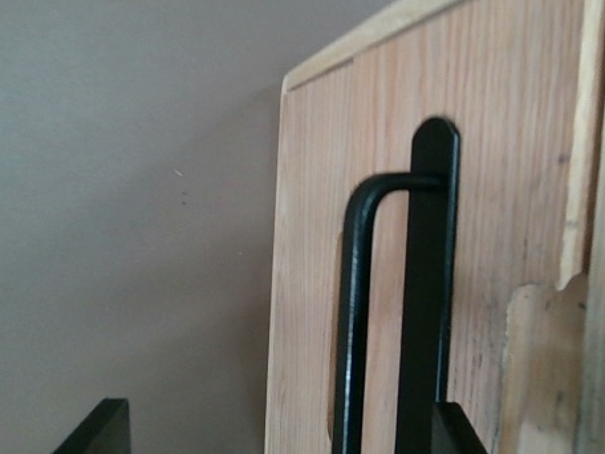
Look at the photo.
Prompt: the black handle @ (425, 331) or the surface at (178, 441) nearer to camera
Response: black handle @ (425, 331)

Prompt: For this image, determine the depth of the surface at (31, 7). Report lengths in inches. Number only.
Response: 13.9

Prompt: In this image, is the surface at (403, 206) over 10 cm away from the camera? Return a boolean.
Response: True

